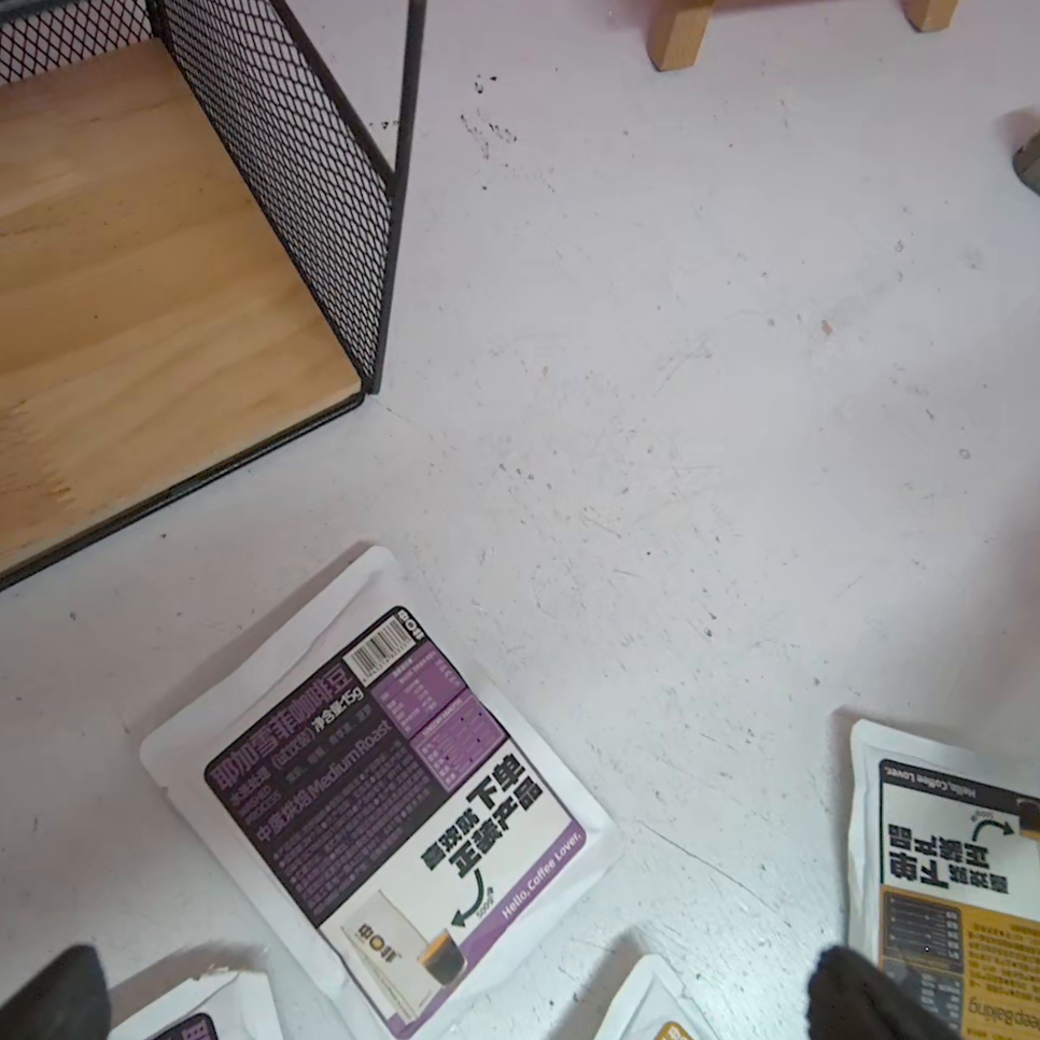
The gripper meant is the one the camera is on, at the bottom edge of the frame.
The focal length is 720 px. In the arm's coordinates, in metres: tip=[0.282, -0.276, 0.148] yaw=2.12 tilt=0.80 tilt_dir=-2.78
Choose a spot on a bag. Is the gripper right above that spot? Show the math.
Bag: at (380, 799)
Where the gripper would land: (375, 904)
Offset right in the image ~ 0.001 m
Offset up in the image ~ 0.028 m
Image right, in the arm's axes = (cos(yaw), sin(yaw)) = (cos(2.12), sin(2.12)) = (-0.522, 0.853)
Image up, in the arm's axes = (-sin(yaw), cos(yaw)) = (-0.853, -0.522)
Move = offset right * image right + offset up * image up = 0.001 * (-0.522, 0.853) + 0.028 * (-0.853, -0.522) = (-0.024, -0.014) m
New position = tip + move = (0.282, -0.276) + (-0.024, -0.014) = (0.258, -0.290) m
Distance to move = sqrt((-0.024)**2 + (-0.014)**2) = 0.028 m
Lined up (within 0.02 m)? 0.028 >= 0.02, so no
